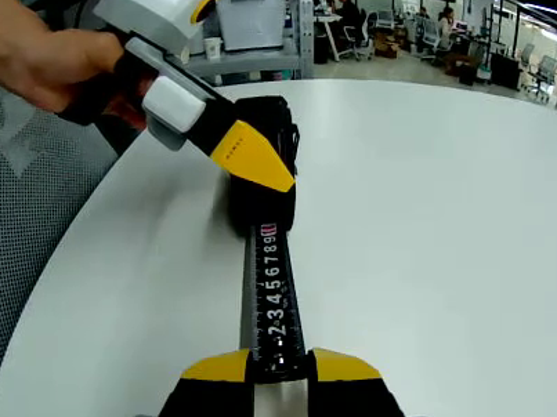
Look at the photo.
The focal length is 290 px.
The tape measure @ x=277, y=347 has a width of 2.4 centimetres.
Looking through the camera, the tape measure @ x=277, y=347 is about 11.6 centimetres away.
